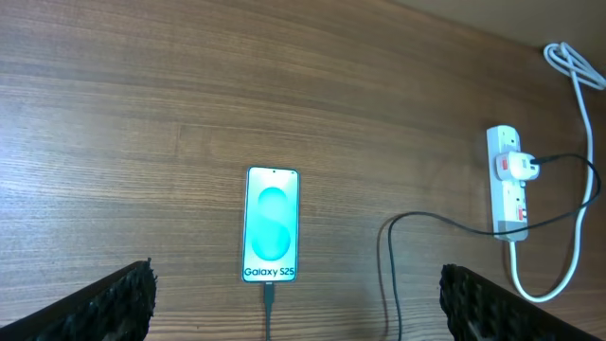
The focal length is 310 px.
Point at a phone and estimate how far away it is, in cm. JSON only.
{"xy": [270, 250], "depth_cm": 39.2}
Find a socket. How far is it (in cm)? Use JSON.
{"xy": [507, 190], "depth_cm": 53.2}
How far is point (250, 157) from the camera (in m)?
0.412
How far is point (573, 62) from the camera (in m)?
0.676
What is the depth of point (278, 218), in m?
0.403
